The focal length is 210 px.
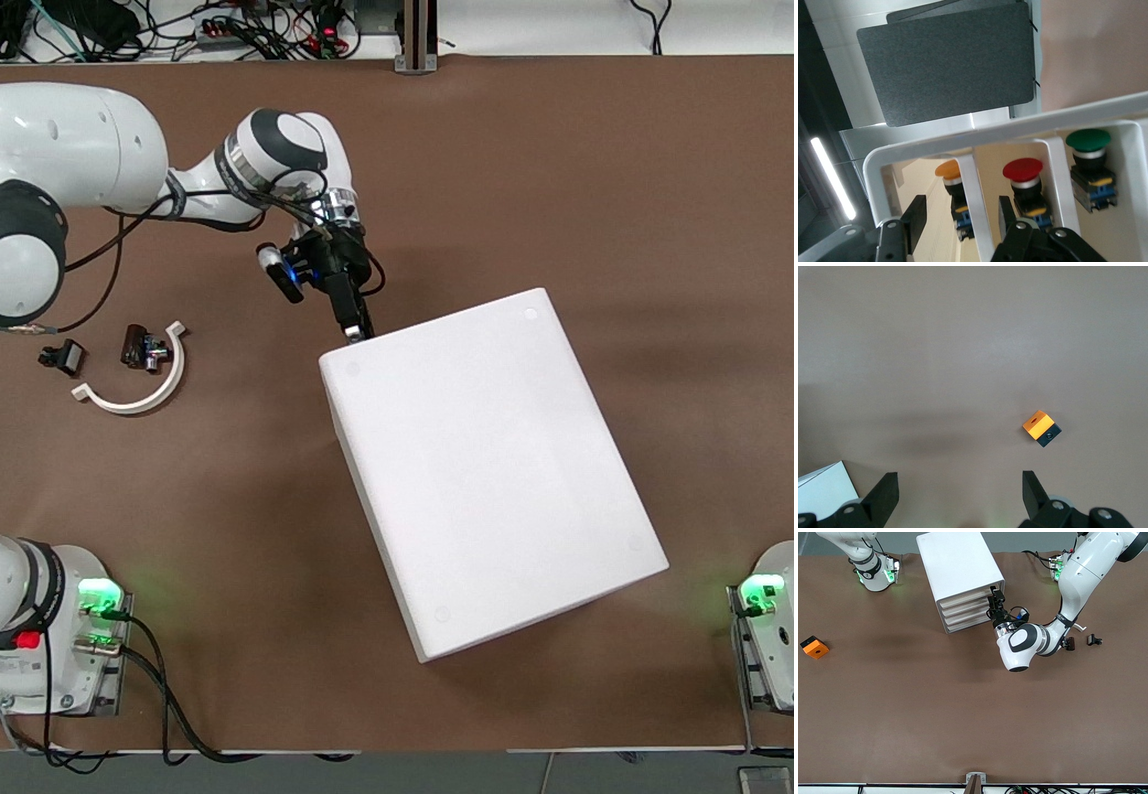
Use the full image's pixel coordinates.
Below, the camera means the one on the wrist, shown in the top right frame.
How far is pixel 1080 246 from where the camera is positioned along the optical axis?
0.096 meters

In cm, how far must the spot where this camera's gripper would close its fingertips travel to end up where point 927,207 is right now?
7.1

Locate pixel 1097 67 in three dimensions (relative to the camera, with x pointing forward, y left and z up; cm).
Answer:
(33.2, -19.5, 10.5)

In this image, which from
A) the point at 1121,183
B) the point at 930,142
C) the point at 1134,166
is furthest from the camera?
the point at 1121,183

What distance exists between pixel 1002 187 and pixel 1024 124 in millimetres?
98

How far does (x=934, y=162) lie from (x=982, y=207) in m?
0.110

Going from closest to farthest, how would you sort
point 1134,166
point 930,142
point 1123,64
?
point 930,142
point 1134,166
point 1123,64

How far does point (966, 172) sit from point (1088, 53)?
320 mm

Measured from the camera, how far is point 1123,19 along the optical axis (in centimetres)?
26.8

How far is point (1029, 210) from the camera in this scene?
0.194 m

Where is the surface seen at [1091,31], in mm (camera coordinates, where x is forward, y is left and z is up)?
(330, -184, 161)

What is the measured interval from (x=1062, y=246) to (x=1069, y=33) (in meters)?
0.408

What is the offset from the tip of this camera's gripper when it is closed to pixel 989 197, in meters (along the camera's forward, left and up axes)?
(0.058, -0.026, -0.005)

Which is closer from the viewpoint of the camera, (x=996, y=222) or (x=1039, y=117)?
(x=1039, y=117)

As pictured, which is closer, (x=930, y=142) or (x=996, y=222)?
(x=930, y=142)

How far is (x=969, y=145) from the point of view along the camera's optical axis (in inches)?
5.91

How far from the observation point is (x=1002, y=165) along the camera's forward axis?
222 millimetres

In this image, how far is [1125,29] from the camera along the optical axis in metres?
0.267

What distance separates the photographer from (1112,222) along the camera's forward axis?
0.701 ft

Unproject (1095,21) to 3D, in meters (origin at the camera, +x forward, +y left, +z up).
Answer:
(0.318, -0.183, 0.170)

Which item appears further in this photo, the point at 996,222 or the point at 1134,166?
the point at 996,222

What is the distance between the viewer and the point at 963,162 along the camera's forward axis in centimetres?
15.7

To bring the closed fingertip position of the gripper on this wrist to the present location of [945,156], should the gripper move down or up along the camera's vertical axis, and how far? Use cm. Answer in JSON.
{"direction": "up", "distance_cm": 4.5}

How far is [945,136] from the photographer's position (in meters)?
0.150

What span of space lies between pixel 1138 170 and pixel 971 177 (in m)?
0.132

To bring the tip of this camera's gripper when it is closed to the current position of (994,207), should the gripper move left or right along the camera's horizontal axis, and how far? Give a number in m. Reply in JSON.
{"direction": "right", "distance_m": 0.031}

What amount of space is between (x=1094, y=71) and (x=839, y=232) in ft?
1.260
